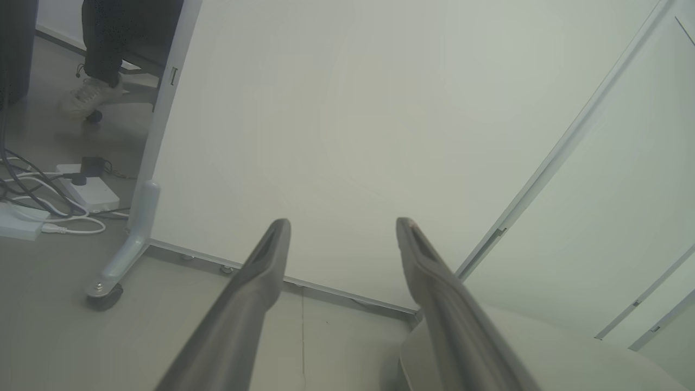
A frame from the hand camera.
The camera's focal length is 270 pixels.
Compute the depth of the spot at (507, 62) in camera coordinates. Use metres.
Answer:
Maybe 0.638 m.
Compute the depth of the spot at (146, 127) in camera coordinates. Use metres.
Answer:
Maybe 1.444 m.
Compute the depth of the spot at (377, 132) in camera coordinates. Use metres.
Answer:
Maybe 0.668 m.
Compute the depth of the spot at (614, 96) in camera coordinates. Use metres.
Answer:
Maybe 0.728 m.
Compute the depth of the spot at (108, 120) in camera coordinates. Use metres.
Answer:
Maybe 1.294 m.
